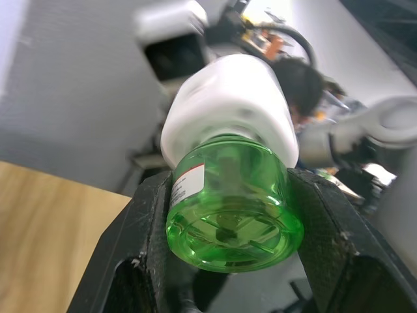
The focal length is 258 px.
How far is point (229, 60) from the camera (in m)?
0.123
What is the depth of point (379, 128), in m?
0.267
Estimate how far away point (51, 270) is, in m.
0.333
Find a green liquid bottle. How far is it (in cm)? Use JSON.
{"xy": [227, 195], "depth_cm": 7.0}
